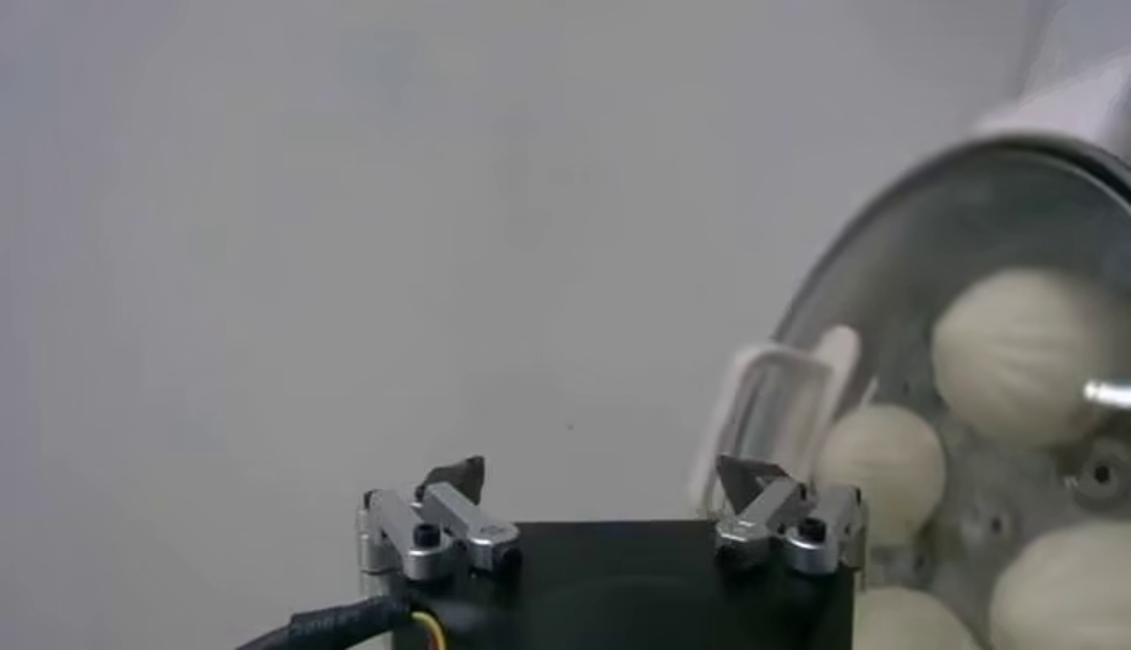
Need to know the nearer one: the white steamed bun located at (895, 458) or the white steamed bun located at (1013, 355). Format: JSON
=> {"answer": "white steamed bun located at (1013, 355)"}
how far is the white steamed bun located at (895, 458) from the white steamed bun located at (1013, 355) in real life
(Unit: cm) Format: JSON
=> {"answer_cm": 8.1}
